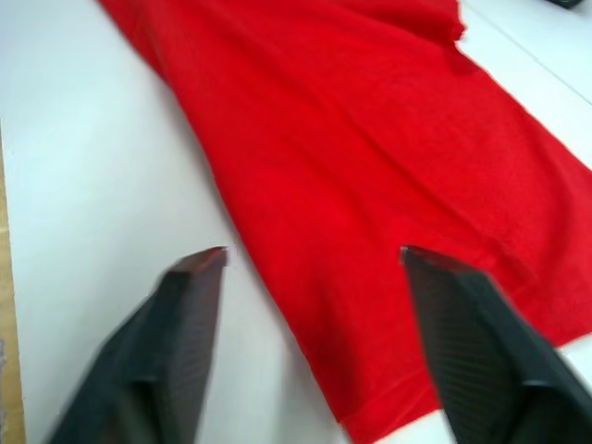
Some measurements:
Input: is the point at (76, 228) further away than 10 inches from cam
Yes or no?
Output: No.
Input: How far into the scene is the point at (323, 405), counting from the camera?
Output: Approximately 4.6 inches.
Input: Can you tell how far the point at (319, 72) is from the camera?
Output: 9.2 inches from the camera.
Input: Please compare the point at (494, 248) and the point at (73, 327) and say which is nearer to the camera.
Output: The point at (73, 327), I think.
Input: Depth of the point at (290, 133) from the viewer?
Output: Roughly 7.6 inches from the viewpoint.
